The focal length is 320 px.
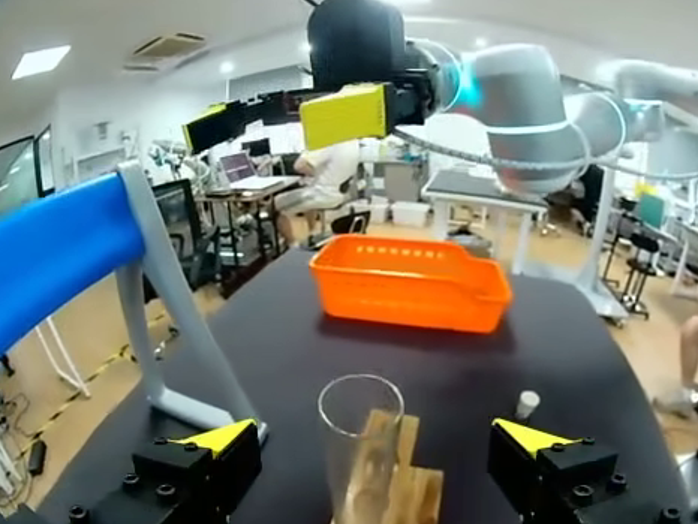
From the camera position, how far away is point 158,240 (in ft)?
0.682

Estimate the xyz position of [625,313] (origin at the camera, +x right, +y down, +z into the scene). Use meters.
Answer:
(1.939, 0.283, 1.595)

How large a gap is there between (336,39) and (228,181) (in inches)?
80.70

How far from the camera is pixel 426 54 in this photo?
24.6 centimetres

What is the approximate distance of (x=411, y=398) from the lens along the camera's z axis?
1.062 ft

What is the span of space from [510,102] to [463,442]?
13.86 inches

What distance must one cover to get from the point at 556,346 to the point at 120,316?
2693 mm

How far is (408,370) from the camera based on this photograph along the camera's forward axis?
1.210 feet

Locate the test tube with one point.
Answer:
[360,464]

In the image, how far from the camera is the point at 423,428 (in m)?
0.283

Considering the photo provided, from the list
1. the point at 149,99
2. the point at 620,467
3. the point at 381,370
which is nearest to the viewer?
the point at 620,467

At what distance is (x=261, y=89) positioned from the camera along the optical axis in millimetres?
5291

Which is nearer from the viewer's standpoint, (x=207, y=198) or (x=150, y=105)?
(x=207, y=198)

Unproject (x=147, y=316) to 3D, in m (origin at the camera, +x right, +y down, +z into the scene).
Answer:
(-1.514, 0.348, 2.011)

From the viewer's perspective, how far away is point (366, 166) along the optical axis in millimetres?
4136

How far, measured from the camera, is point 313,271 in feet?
1.489

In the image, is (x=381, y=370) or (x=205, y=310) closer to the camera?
(x=381, y=370)

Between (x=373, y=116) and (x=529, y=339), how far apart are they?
1.371 feet
